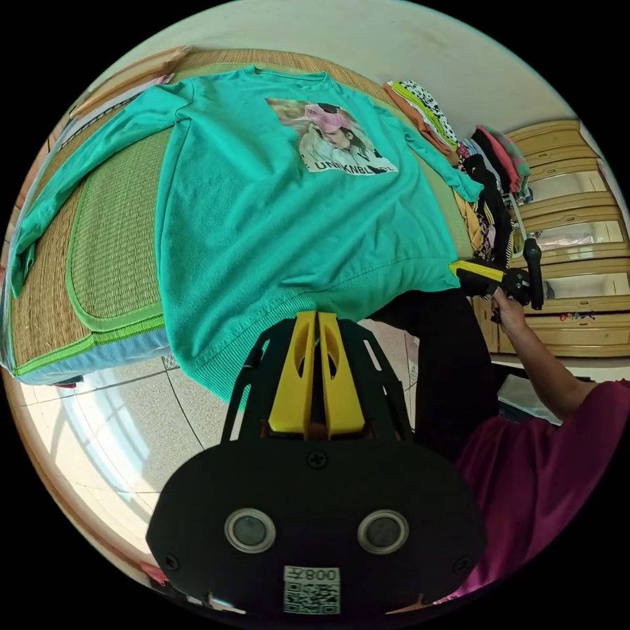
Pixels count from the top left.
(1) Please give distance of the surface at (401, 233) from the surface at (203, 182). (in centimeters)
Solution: 34.1
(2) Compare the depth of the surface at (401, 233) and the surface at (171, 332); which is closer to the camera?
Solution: surface at (171, 332)
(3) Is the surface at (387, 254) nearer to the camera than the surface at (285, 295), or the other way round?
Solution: surface at (285, 295)
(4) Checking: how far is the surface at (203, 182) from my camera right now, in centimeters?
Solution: 17.0
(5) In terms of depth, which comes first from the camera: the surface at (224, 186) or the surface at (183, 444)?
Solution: surface at (224, 186)
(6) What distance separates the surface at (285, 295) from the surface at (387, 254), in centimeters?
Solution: 19.6
